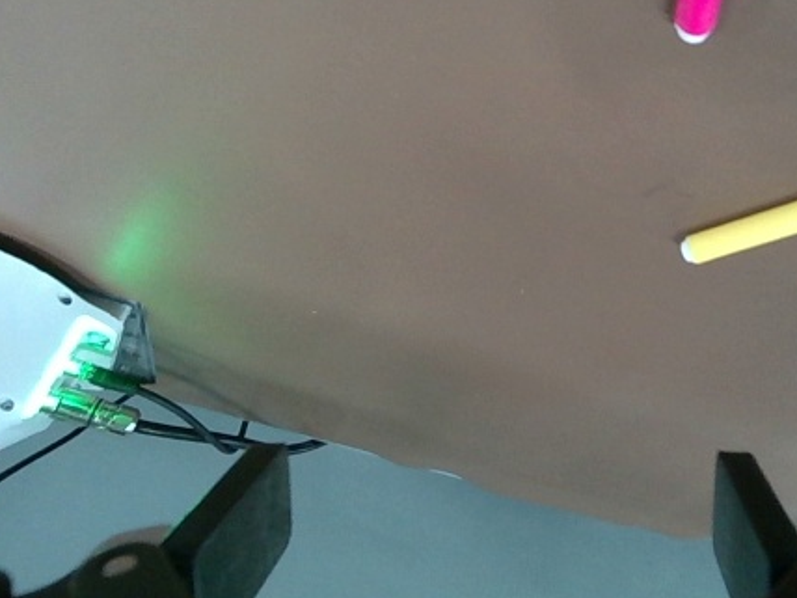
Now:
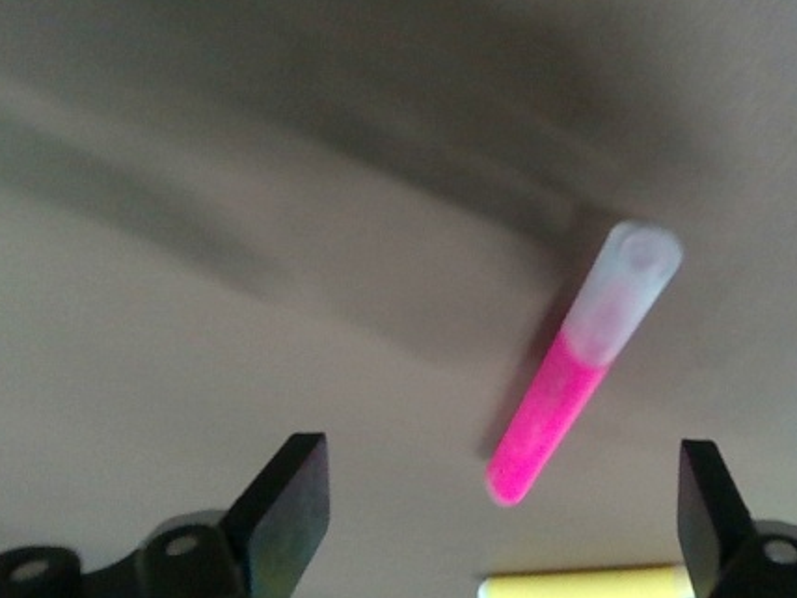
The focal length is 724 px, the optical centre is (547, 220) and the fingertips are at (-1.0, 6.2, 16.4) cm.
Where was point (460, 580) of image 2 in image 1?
[665, 245]
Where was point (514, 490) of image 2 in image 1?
[701, 7]
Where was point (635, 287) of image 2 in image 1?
out of view
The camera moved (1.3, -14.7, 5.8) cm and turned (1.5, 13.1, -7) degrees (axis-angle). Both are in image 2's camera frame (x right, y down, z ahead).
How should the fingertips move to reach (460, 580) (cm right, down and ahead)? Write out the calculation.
Match in image 1: (665, 245)
Lens distortion: small
Corrected for the turn = (665, 245) rotated by (-1.5, -13.1, 7) degrees = (494, 268)
Parallax in y = 268 - 580 = -312 px
Pixels from centre = 268 - 220 = 48 px
Depth = (focal length × move down - pixels from centre × move ahead) / parallax = (724 × (-14.7) - 48 × 5.8) / (-312) = (-10642.8 - 278.4) / (-312) = -10921.2 / (-312) = 35.0 cm
Right of the camera = (x - centre x) × depth / focal length = (460 - 547) × 35.0 / 724 = -4.2 cm
Down from the camera = (y - centre y) × depth / focal length = (580 - 220) × 35.0 / 724 = 17.4 cm
Offset = (right, down, depth) - fingertips = (-4.2, 17.4, 35.0) - (-1.0, 6.2, 16.4) = (-3.2, 11.2, 18.6) cm
Would closing now pinch that exact spot? no
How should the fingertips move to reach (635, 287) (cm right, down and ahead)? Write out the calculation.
Match in image 1: out of view, so can't triangulate
Depth ≈ 15.3 cm
Right of the camera = (x - centre x) × depth / focal length = (635 - 547) × 15.3 / 724 = 1.9 cm
Down from the camera = (y - centre y) × depth / focal length = (287 - 220) × 15.3 / 724 = 1.4 cm
Offset = (right, down, depth) - fingertips = (1.9, 1.4, 15.3) - (-1.0, 6.2, 16.4) = (2.9, -4.8, -1.1) cm
Would closing now pinch that exact spot? no
